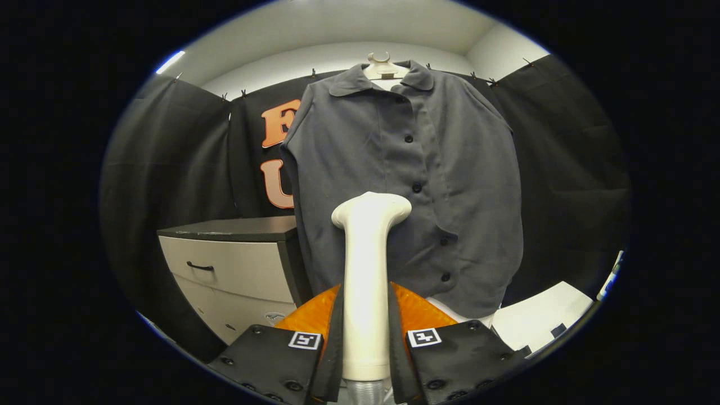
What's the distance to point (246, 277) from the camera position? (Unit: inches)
About 12.2 in from the camera.
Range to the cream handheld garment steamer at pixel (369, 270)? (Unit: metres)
I'd say 0.122 m.
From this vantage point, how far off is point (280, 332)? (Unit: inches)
I'd say 2.4 in.
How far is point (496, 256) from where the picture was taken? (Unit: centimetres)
Maybe 26.2 cm.
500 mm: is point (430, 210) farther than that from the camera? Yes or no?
no
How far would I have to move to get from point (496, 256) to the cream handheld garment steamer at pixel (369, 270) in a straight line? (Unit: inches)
They're about 11.1 in apart.
